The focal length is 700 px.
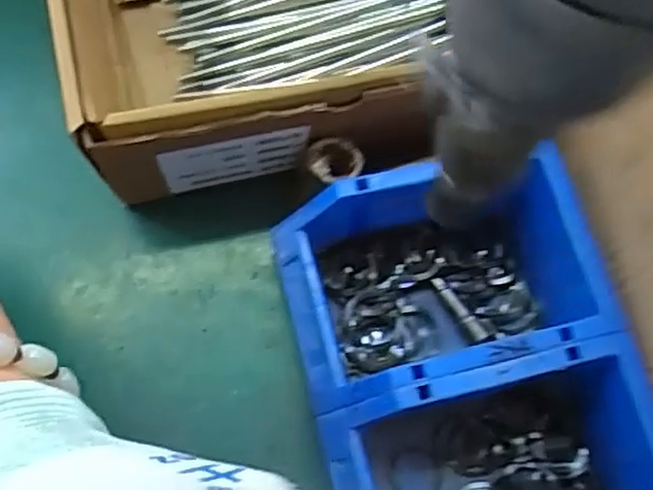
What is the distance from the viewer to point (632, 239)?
0.344 metres

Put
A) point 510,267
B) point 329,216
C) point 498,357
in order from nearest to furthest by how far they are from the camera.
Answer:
point 498,357, point 329,216, point 510,267

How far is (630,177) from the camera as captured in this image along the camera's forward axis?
342 millimetres

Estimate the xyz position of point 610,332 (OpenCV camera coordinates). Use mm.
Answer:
(137, 42, 338)

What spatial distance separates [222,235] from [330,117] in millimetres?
109

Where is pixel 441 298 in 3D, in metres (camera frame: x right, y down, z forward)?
(0.067, 0.032, 0.410)

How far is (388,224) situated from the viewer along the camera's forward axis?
1.323 ft

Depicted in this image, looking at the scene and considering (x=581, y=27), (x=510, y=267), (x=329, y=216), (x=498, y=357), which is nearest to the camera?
(x=581, y=27)

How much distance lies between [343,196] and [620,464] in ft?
0.680

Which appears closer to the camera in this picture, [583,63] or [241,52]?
[583,63]

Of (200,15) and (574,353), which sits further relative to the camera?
(200,15)

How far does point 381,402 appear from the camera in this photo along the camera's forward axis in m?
0.328

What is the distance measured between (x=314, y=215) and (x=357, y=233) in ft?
0.161

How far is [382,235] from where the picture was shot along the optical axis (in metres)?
0.415

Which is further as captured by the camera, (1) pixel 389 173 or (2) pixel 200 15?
(2) pixel 200 15

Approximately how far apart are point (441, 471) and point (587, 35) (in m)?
0.334

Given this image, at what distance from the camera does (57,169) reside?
0.429 m

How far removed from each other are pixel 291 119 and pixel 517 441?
21.3cm

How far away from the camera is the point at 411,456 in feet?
1.259

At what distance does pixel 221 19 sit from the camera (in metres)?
0.437

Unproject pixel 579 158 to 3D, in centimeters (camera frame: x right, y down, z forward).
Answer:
(13.6, -4.7, 37.7)

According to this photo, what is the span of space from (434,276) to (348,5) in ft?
0.586

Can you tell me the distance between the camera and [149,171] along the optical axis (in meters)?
0.373
